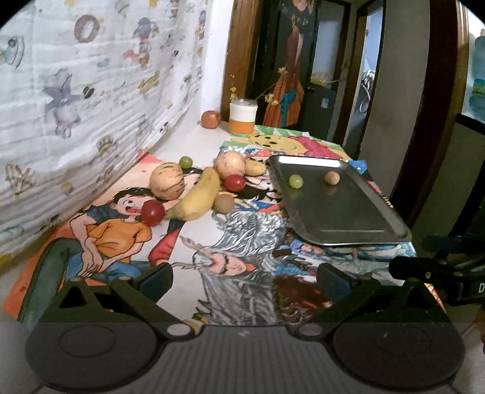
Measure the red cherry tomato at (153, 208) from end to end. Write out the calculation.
True span ≈ 3.2 cm
Opposite edges: (153, 199), (153, 226)
Apparent span = 226 − 199 = 27 px
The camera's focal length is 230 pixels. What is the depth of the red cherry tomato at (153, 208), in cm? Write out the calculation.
Distance = focal length × true span ÷ apparent span = 230 × 3.2 ÷ 27 = 27.3 cm
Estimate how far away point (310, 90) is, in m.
1.454
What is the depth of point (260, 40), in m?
0.762
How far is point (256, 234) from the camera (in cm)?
27.5
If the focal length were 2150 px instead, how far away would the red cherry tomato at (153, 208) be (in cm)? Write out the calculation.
Distance = focal length × true span ÷ apparent span = 2150 × 3.2 ÷ 27 = 254.8 cm
